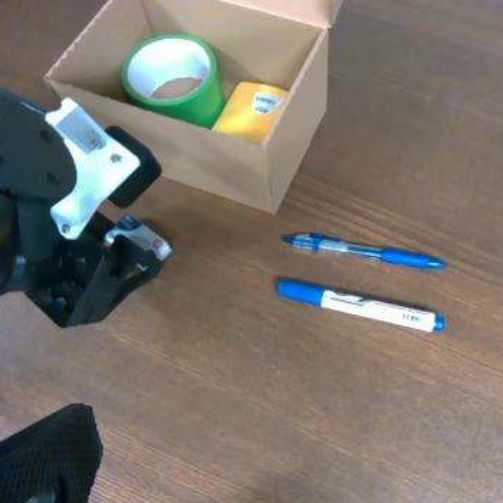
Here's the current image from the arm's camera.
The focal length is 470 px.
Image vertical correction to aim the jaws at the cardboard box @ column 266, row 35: up
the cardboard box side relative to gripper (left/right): left
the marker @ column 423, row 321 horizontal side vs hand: right
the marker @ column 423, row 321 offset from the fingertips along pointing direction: 25.3 centimetres
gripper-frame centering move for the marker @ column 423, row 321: right: 8.1 centimetres, down: 13.4 centimetres
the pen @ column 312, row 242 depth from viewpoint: 41.4 centimetres
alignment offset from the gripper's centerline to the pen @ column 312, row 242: left: 1.1 centimetres, down: 8.9 centimetres
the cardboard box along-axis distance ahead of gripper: 40.3 centimetres
